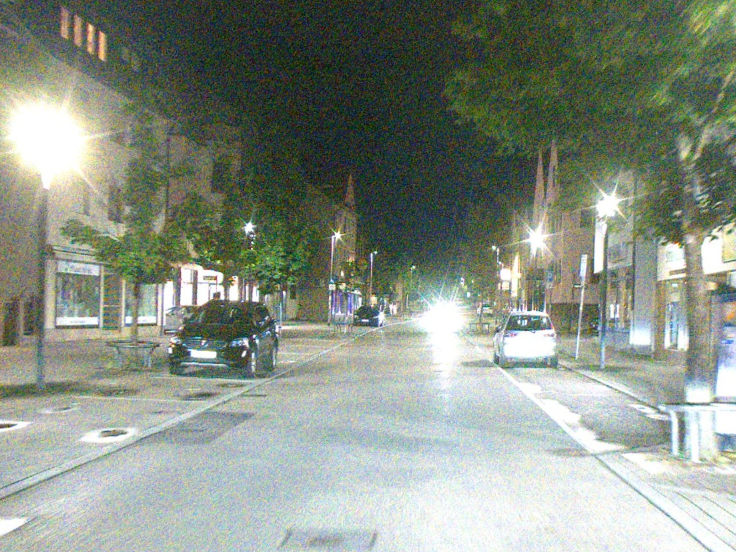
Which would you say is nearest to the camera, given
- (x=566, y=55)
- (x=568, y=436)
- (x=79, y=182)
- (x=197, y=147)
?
(x=566, y=55)

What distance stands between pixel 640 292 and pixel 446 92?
26.1 metres

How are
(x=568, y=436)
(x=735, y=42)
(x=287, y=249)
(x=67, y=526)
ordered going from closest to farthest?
(x=67, y=526)
(x=735, y=42)
(x=568, y=436)
(x=287, y=249)

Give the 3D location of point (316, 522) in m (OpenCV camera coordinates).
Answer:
(-0.39, 1.78, 8.15)

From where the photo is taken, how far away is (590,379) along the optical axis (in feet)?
82.2

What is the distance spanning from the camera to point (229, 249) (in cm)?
3753

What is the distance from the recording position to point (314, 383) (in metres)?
23.9

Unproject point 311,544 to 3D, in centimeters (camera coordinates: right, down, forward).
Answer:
(-38, 175, 738)

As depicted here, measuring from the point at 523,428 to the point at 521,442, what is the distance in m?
1.66

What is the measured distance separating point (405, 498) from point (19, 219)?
101ft

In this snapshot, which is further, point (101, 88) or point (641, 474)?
point (101, 88)

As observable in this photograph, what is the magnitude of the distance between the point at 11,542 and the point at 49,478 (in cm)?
277

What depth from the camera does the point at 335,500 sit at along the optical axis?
9.24 m

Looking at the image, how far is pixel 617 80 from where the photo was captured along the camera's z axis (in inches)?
481

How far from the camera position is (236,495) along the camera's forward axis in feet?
30.8

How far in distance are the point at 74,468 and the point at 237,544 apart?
4064 millimetres

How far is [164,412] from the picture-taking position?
55.8ft

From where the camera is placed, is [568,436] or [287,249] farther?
[287,249]

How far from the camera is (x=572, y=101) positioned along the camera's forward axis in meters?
13.8

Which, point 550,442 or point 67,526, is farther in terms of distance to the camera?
point 550,442

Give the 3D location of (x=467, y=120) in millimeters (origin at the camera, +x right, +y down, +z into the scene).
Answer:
(1304, -1935, 14093)

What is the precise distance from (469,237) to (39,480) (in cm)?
5499

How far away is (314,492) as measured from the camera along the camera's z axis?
9739mm
